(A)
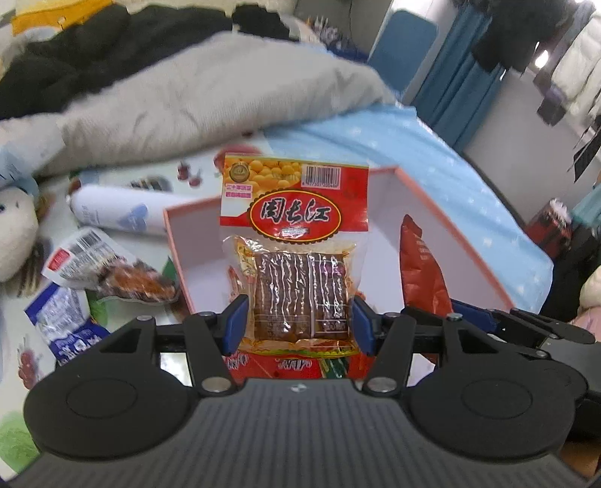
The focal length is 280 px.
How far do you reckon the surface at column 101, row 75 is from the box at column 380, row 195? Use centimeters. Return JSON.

{"estimate_cm": 60.6}

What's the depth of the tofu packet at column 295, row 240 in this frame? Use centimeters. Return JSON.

{"estimate_cm": 16.5}

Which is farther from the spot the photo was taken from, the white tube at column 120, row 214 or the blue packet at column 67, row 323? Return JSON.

{"estimate": "white tube"}

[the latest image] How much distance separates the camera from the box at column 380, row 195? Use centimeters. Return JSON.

{"estimate_cm": 43.2}

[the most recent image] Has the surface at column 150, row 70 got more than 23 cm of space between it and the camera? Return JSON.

{"estimate": true}

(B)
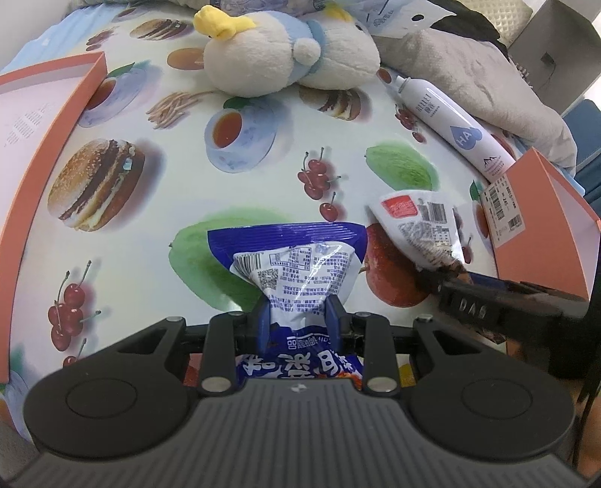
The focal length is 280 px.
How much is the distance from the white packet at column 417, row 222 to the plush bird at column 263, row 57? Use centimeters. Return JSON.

{"estimate_cm": 20.9}

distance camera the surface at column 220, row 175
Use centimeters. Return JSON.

{"estimate_cm": 23.2}

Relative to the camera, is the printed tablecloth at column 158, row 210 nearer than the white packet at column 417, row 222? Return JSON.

{"estimate": true}

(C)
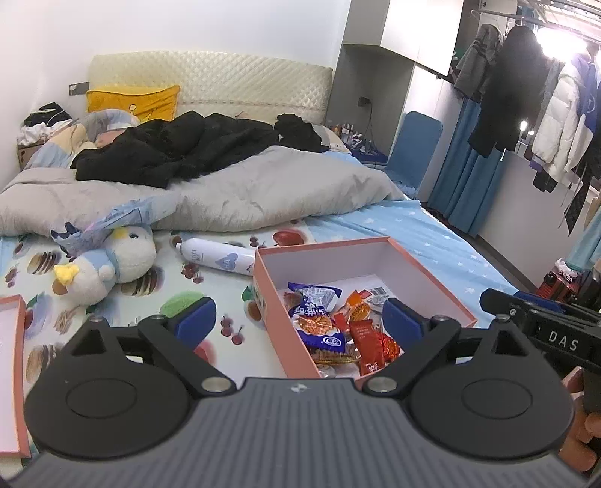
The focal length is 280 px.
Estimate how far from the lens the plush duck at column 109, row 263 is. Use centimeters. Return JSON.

{"estimate_cm": 45.2}

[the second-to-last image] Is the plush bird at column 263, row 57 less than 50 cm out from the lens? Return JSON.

{"estimate": true}

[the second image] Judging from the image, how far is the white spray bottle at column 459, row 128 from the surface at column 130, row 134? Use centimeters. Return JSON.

{"estimate_cm": 42.0}

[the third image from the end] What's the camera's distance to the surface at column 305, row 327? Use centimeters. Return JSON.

{"estimate_cm": 14.4}

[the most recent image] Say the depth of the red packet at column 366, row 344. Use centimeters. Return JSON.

{"estimate_cm": 47.1}

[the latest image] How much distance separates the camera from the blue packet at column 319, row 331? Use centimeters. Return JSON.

{"estimate_cm": 47.4}

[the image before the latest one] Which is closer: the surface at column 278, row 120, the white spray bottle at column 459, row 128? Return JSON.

{"estimate": "surface at column 278, row 120"}

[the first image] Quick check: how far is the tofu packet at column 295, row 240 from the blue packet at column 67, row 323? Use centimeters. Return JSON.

{"estimate_cm": 28.4}

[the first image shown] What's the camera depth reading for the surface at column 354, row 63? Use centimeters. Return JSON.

{"estimate_cm": 67.8}

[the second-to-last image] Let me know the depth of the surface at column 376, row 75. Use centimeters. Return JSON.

{"estimate_cm": 40.9}

